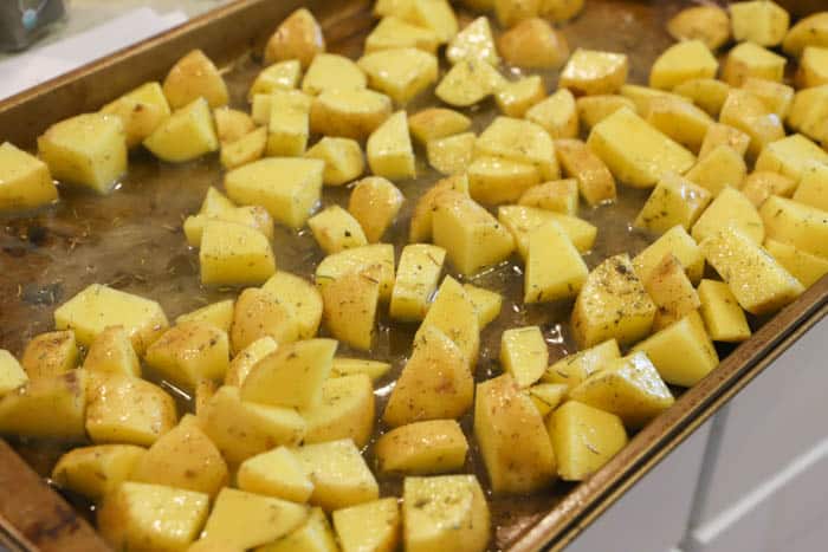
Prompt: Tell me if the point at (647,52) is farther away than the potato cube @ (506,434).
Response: Yes.

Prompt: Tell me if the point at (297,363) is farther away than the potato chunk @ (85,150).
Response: No.

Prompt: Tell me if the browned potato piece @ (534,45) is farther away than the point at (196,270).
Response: Yes.

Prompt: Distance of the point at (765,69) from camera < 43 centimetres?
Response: No.

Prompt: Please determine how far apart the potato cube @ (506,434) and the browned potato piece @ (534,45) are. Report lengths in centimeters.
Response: Around 24.8 centimetres.

